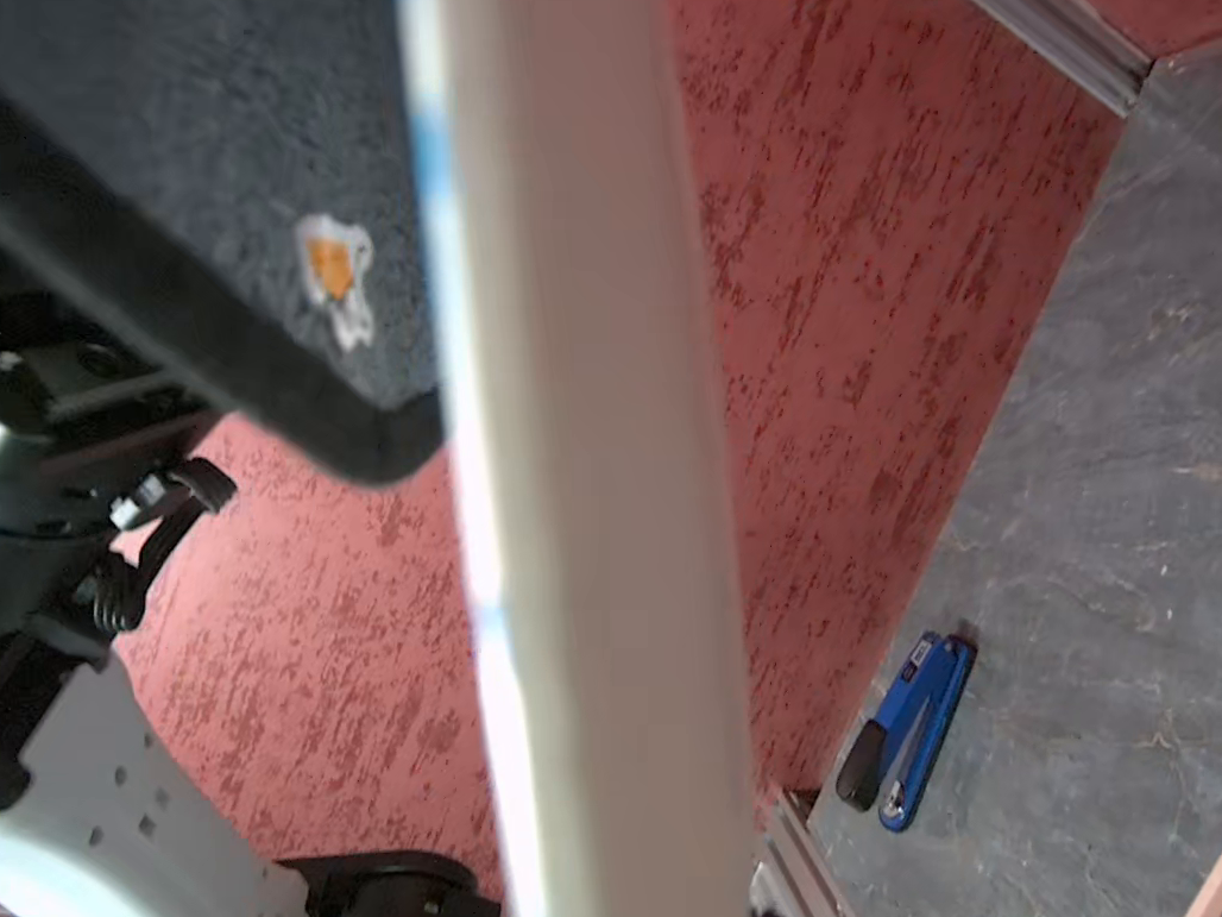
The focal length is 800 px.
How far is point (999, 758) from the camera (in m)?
0.59
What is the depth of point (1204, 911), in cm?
35.4
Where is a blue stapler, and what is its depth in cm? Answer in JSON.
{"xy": [894, 754], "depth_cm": 65.5}
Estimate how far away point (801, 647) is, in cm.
81.2
